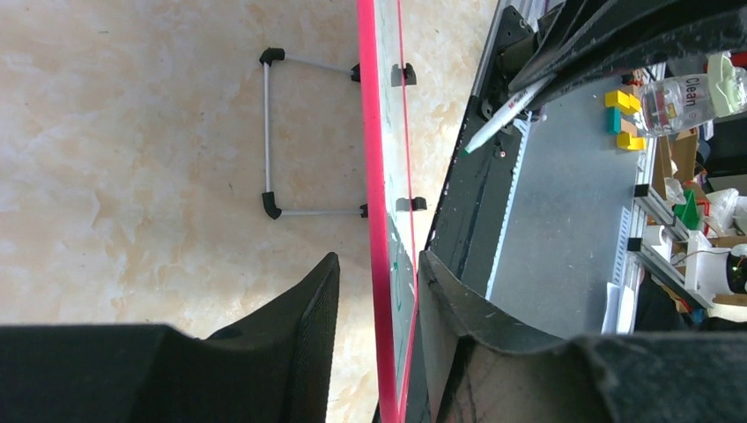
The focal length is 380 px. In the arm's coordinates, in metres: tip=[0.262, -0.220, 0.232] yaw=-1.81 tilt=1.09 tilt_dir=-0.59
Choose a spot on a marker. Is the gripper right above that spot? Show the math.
Marker: at (512, 107)
Spot straight below the gripper: (241, 257)
Offset right in the image ~ 0.125 m
Offset up in the image ~ 0.100 m
Image right, in the arm's axes = (cos(yaw), sin(yaw)) = (cos(-1.81), sin(-1.81)) = (-0.237, -0.972)
Image up, in the arm's axes = (-sin(yaw), cos(yaw)) = (0.972, -0.237)
Move = offset right * image right + offset up * image up = 0.125 * (-0.237, -0.972) + 0.100 * (0.972, -0.237) = (0.068, -0.145) m
Goal = tip + move = (0.262, -0.220) + (0.068, -0.145) = (0.330, -0.365) m
Distance to move = sqrt(0.068**2 + (-0.145)**2) = 0.160 m
Lined up (within 0.02 m)? 0.160 >= 0.02, so no
